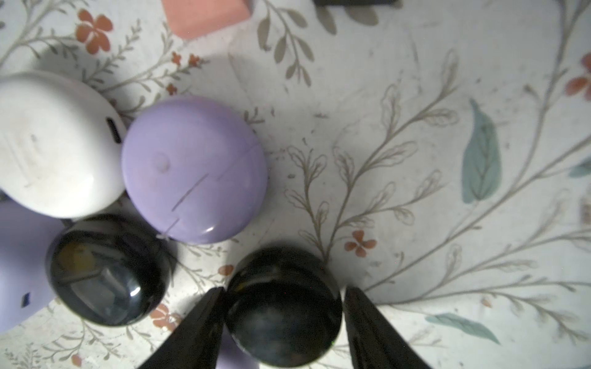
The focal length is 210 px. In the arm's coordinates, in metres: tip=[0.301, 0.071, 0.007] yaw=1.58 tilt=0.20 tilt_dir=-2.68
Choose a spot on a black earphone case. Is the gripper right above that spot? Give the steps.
Black earphone case: at (283, 315)
Going straight down, the gripper lands at: (288, 298)
Gap right in the image ≈ -0.001 m
Gap up in the image ≈ 0.009 m, ignoring height (the point only appears below the landing spot because of the viewpoint)
Image right, in the arm's axes = (cos(yaw), sin(yaw)) = (cos(1.58), sin(1.58)) = (-0.009, 1.000)
Image up, in the arm's axes = (-sin(yaw), cos(yaw)) = (-1.000, -0.009)
Move = gap right · image right + gap up · image up = -0.001 · (-0.009, 1.000) + 0.009 · (-1.000, -0.009) = (-0.009, -0.001) m
Target = tip + move = (0.301, 0.071) + (-0.009, -0.001) = (0.292, 0.070) m
Distance to move = √((-0.009)² + (-0.001)²) = 0.009 m
Lined up (within 0.02 m)? 0.009 < 0.02, so yes
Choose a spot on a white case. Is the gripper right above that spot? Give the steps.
White case: at (54, 143)
Going straight down, the gripper lands at: (288, 298)
Gap right in the image ≈ -0.075 m
Gap up in the image ≈ 0.067 m
Image right, in the arm's axes = (cos(yaw), sin(yaw)) = (cos(1.58), sin(1.58)) = (-0.009, 1.000)
Image up, in the arm's axes = (-sin(yaw), cos(yaw)) = (-1.000, -0.009)
Move = gap right · image right + gap up · image up = -0.075 · (-0.009, 1.000) + 0.067 · (-1.000, -0.009) = (-0.066, -0.076) m
Target = tip + move = (0.301, 0.071) + (-0.066, -0.076) = (0.235, -0.005) m
Distance to move = √((-0.066)² + (-0.076)²) = 0.101 m
Lined up (within 0.02 m)? 0.101 ≥ 0.02, so no
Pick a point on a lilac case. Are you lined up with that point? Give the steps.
Lilac case: at (195, 169)
Going straight down, the gripper lands at: (288, 298)
Gap right in the image ≈ -0.027 m
Gap up in the image ≈ 0.060 m
Image right, in the arm's axes = (cos(yaw), sin(yaw)) = (cos(1.58), sin(1.58)) = (-0.009, 1.000)
Image up, in the arm's axes = (-sin(yaw), cos(yaw)) = (-1.000, -0.009)
Move = gap right · image right + gap up · image up = -0.027 · (-0.009, 1.000) + 0.060 · (-1.000, -0.009) = (-0.060, -0.028) m
Target = tip + move = (0.301, 0.071) + (-0.060, -0.028) = (0.241, 0.043) m
Distance to move = √((-0.060)² + (-0.028)²) = 0.066 m
Lined up (within 0.02 m)? 0.066 ≥ 0.02, so no
